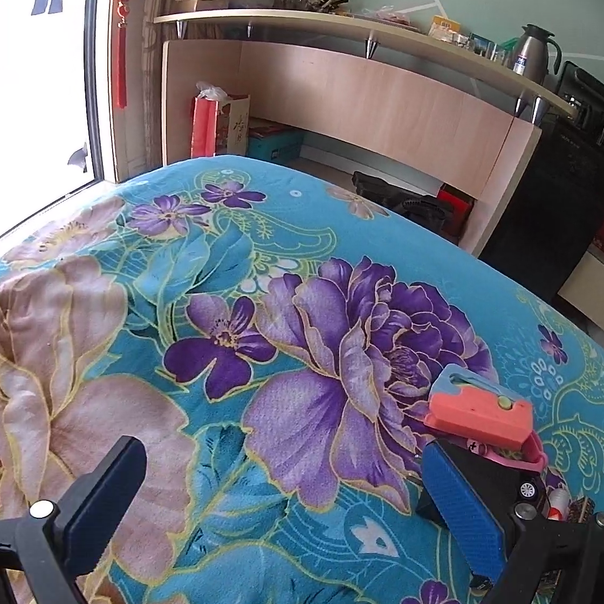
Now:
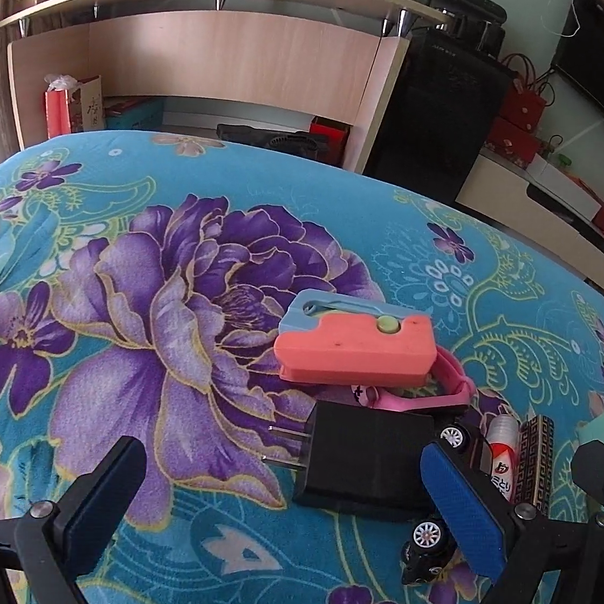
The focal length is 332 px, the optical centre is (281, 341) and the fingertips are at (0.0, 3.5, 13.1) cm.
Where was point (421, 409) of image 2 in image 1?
[511, 467]
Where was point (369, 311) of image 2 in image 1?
[493, 390]
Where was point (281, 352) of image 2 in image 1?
[434, 407]
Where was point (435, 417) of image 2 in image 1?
[521, 473]
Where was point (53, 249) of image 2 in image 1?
[250, 270]
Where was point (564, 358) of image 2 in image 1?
out of view
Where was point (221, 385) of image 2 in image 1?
[384, 419]
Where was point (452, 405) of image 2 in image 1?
[530, 470]
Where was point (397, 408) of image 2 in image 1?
[497, 461]
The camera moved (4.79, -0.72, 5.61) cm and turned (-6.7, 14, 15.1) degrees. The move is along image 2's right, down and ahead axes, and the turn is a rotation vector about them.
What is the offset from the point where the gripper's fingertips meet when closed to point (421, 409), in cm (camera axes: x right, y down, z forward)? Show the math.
Same point in image 1: (511, 467)
Lens distortion: too large to triangulate
Estimated depth ≈ 13.6 cm
Right of the camera ≈ 6.2 cm
Down from the camera ≈ 3.0 cm
From the fingertips = (right, down, depth) - fingertips = (6.2, 3.0, 13.6) - (0.0, 3.5, 13.1) = (6.2, -0.5, 0.5) cm
Between the fingers? no
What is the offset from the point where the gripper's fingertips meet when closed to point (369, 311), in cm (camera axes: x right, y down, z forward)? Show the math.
Same point in image 1: (493, 390)
Lens distortion: too large to triangulate
Estimated depth ≈ 15.2 cm
Right of the camera ≈ 4.2 cm
Down from the camera ≈ -1.4 cm
From the fingertips = (right, down, depth) - fingertips = (4.2, -1.4, 15.2) - (0.0, 3.5, 13.1) = (4.2, -4.9, 2.1) cm
Between the fingers? no
